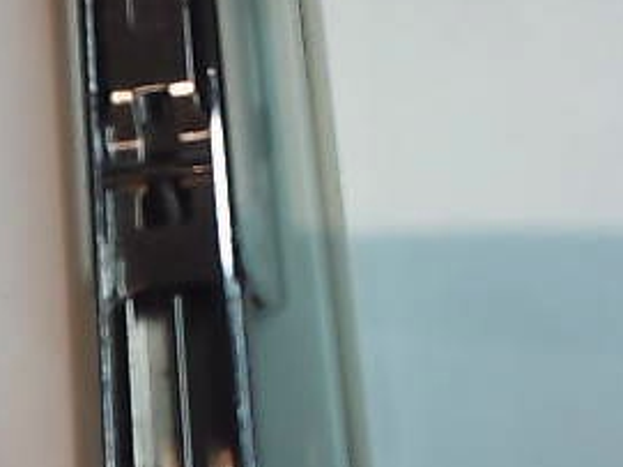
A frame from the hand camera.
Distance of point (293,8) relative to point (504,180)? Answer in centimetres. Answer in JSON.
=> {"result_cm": 4}
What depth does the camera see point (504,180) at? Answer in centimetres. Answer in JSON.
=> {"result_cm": 14}
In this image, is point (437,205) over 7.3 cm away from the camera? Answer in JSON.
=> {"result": true}
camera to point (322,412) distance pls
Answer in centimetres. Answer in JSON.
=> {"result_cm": 14}
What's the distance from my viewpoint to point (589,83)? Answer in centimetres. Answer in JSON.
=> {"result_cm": 14}
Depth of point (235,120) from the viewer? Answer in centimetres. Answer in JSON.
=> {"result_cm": 12}
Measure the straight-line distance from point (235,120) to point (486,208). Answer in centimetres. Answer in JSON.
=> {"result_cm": 4}
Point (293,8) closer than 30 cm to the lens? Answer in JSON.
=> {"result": true}
